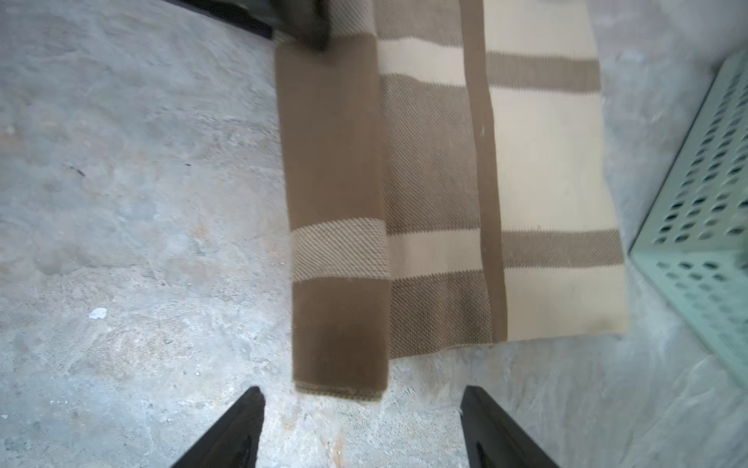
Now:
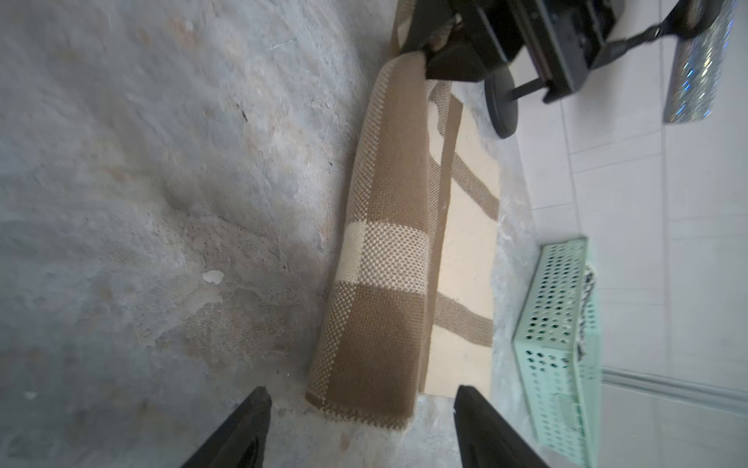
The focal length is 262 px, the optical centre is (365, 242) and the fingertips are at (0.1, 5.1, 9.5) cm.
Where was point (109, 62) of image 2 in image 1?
out of view
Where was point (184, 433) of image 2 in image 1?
[112, 429]
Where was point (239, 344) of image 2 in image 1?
[138, 359]
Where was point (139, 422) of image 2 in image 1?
[76, 425]
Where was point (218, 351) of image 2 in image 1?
[121, 367]
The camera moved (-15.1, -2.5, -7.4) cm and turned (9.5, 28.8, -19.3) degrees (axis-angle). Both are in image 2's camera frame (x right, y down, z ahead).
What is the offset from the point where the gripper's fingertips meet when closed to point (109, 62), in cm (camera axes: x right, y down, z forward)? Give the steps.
Same point in image 1: out of view, so can't triangulate
Estimated depth ≈ 10.9 cm
Right of the camera ≈ -10.7 cm
Down from the camera ≈ -7.0 cm
Offset = (right, down, depth) - fingertips = (-10.7, -7.0, 10.9) - (0.1, 5.1, 9.5) = (-10.8, -12.1, 1.4) cm
Is that point where the fingertips would close? no
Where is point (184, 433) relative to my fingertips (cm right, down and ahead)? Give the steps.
Same point in image 1: (112, 429)
Lens distortion: small
Corrected for the turn = (112, 429) rotated by (-9.5, -28.8, 19.3) degrees = (-1094, 629)
Disparity in x = -1094 - 184 = -1278 px
Pixels from centre = -1094 - 365 = -1459 px
Depth = (focal length · move right - pixels from centre · move ahead) / disparity = (262 · (-15.1) - (-1459) · (-7.4)) / (-1278) = (-3956.2 - 10796.6) / (-1278) = -14752.8 / (-1278) = 11.5 cm
Right of the camera ≈ -7.9 cm
Down from the camera ≈ 7.8 cm
Offset = (right, down, depth) - fingertips = (-7.9, 7.8, 11.5) - (0.1, 5.1, 9.5) = (-8.0, 2.7, 2.0) cm
Is that point where the fingertips would close? no
